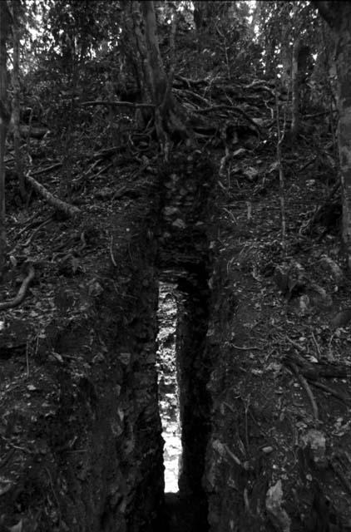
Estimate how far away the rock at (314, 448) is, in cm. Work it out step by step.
Opposite edges: (316, 429), (318, 467)
Real size ~ 31.3 cm
Size in pixels = sqrt((318 - 316)**2 + (467 - 429)**2) = 38 px
Focal length ~ 380 px
Depth = focal length * real size / size in pixels = 380 * 31.3 / 38 = 313.0 cm
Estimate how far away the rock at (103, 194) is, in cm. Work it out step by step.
Opposite edges: (94, 194), (113, 194)
Real size ~ 35.0 cm
Size in pixels = 113 - 94 = 19 px
Depth = focal length * real size / size in pixels = 380 * 35.0 / 19 = 700.0 cm
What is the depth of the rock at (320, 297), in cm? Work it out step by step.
Opposite edges: (313, 282), (326, 308)
Real size ~ 32.4 cm
Size in pixels = sqrt((326 - 313)**2 + (308 - 282)**2) = 29 px
Depth = focal length * real size / size in pixels = 380 * 32.4 / 29 = 424.6 cm
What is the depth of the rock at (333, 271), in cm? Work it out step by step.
Opposite edges: (321, 255), (342, 282)
Real size ~ 39.4 cm
Size in pixels = sqrt((342 - 321)**2 + (282 - 255)**2) = 34 px
Depth = focal length * real size / size in pixels = 380 * 39.4 / 34 = 440.4 cm
